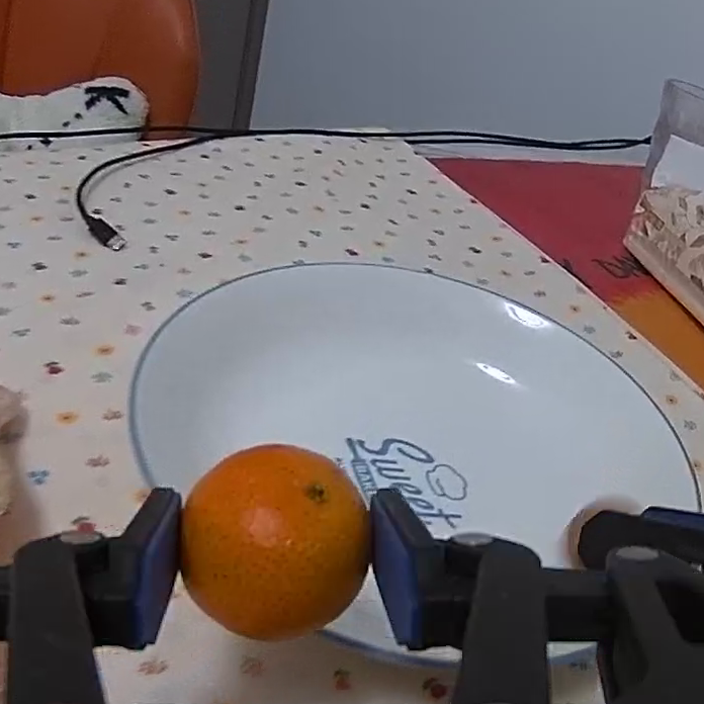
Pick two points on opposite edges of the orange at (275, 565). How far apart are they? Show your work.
Physical size ≈ 3.7 cm
Opposite edges: (275, 444), (275, 639)
Apparent size = 639 − 444 = 195 px
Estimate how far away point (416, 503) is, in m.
0.27
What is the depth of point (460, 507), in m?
0.27
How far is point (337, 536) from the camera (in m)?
0.13
